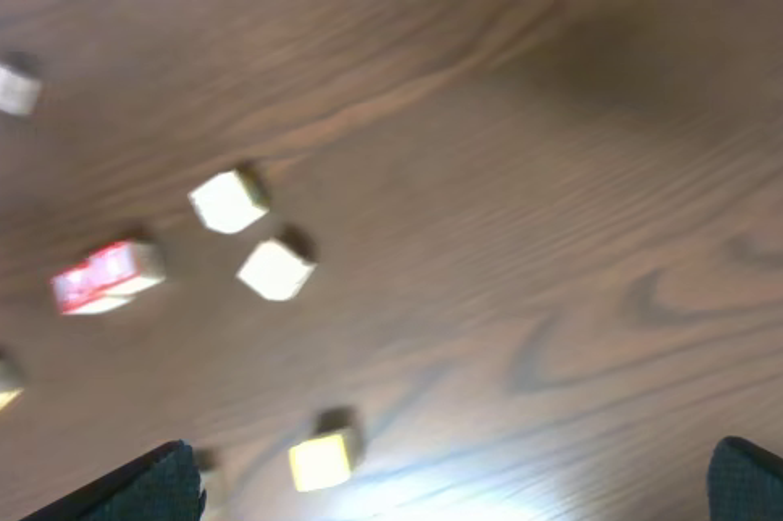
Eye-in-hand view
left or right for the cube at [230, 207]
left
Tell me how much farther the gripper must advance to line up with the cube at [230, 207]. Answer in mm.
282
